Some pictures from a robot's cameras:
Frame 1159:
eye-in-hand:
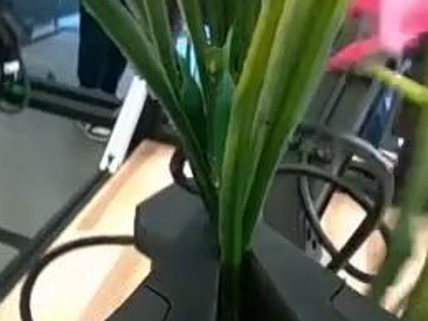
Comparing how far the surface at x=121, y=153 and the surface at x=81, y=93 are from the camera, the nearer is the surface at x=121, y=153.
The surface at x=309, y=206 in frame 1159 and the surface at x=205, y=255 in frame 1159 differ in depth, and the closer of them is the surface at x=205, y=255 in frame 1159.
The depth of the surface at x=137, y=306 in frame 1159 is 6.8 centimeters.
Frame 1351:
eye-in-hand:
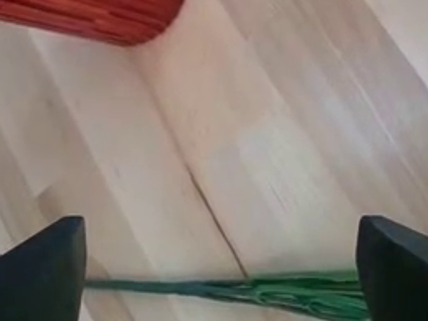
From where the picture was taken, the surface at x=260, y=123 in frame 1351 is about 21.1 centimeters away.
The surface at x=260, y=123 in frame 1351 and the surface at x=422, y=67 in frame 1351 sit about 6.1 centimeters from each other.
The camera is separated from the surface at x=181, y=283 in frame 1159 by 7.5 centimeters.
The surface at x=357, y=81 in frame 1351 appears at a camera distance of 19.4 centimeters.
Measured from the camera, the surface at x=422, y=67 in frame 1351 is 18.5 centimeters away.
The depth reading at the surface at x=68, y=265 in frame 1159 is 48.2 centimeters.
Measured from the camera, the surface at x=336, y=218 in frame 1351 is 20.0 centimeters away.
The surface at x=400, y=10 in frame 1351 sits 18.7 centimeters from the camera.
